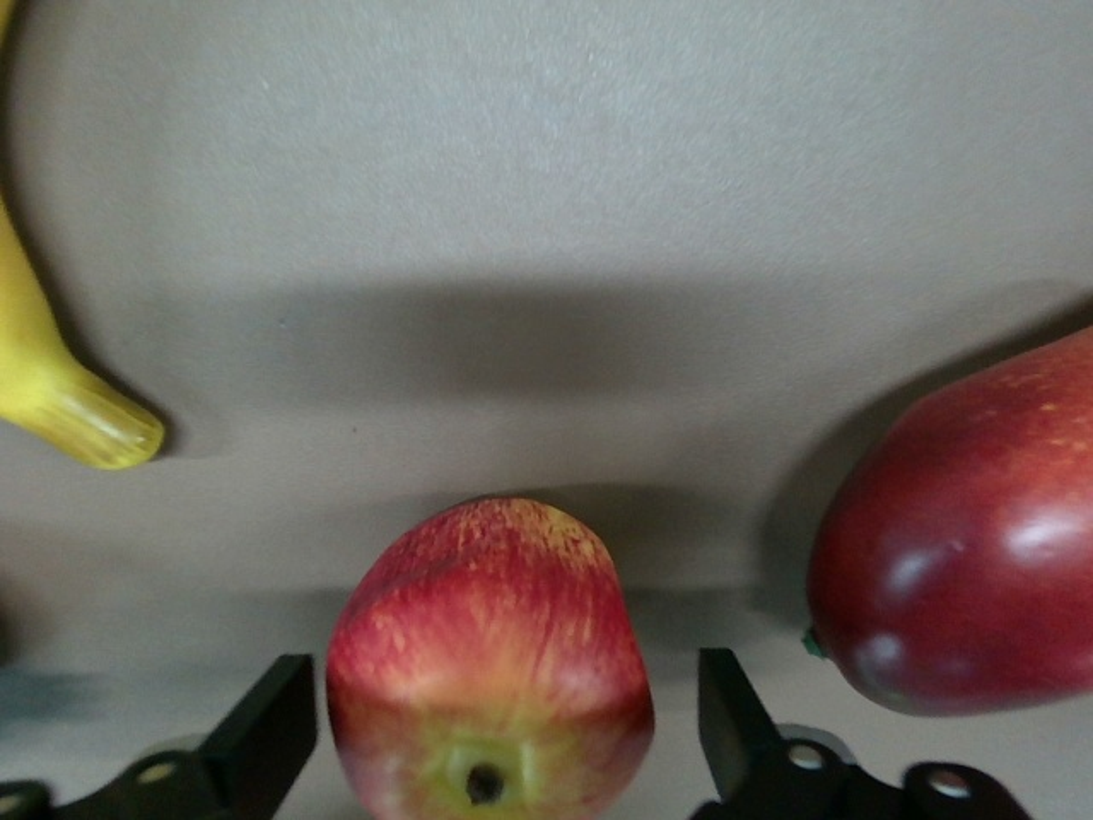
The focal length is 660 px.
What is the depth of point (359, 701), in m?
0.12
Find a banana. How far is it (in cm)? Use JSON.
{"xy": [52, 393], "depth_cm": 14.4}
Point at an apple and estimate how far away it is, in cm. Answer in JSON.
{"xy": [487, 682], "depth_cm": 11.9}
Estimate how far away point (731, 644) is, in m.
0.18
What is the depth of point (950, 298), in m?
0.16
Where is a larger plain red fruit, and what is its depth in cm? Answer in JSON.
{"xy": [950, 573], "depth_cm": 12.6}
